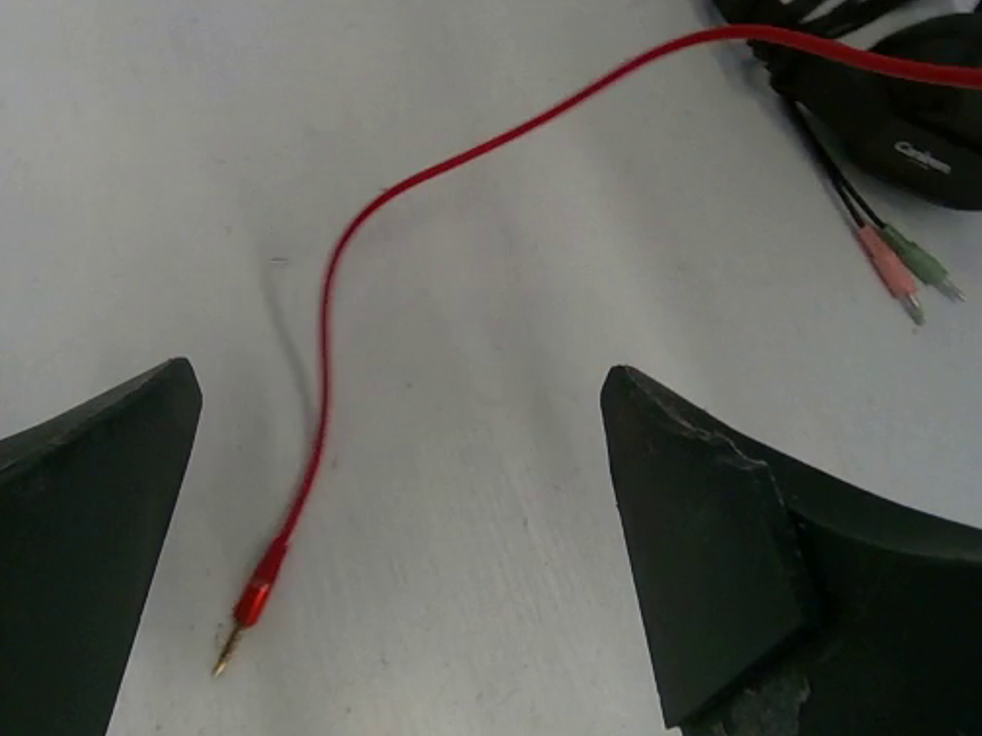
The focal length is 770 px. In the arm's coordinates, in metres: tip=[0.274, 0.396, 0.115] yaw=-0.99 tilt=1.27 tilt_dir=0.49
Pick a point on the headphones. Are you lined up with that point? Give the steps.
Headphones: at (971, 150)
Going straight down, the gripper lands at: (320, 459)
Offset right in the picture ≈ 0.229 m
Offset up in the picture ≈ 0.119 m
Picture right, in the arm's axes = (cos(yaw), sin(yaw)) = (cos(-0.99), sin(-0.99)) = (0.549, -0.836)
Picture up, in the arm's axes = (-sin(yaw), cos(yaw)) = (0.836, 0.549)
Move = offset right * picture right + offset up * picture up = 0.229 * (0.549, -0.836) + 0.119 * (0.836, 0.549) = (0.225, -0.126) m
Goal = tip + move = (0.274, 0.396) + (0.225, -0.126) = (0.499, 0.270) m
Length of the move = sqrt(0.225^2 + (-0.126)^2) = 0.258 m
Lined up (within 0.02 m)? 0.258 >= 0.02, so no
